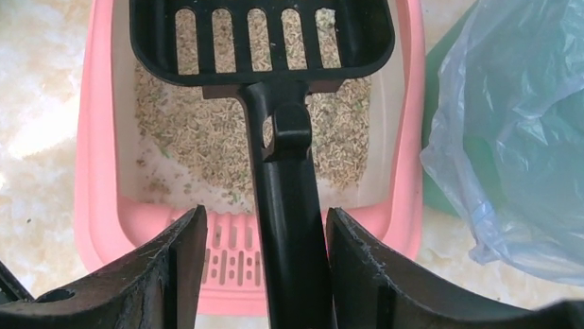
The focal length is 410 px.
If I'm looking through this camera, how far away is the handle at x=283, y=174? Round it. Answer: 5 inches
